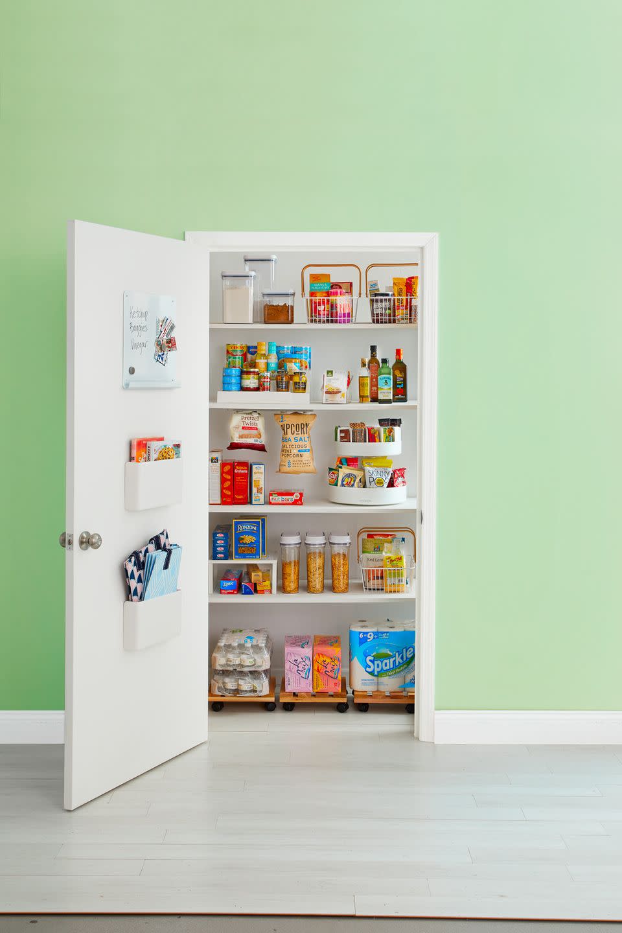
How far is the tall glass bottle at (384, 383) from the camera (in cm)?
352.3
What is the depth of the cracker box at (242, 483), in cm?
358.6
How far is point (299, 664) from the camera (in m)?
3.58
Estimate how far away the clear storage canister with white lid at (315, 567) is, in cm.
363.5
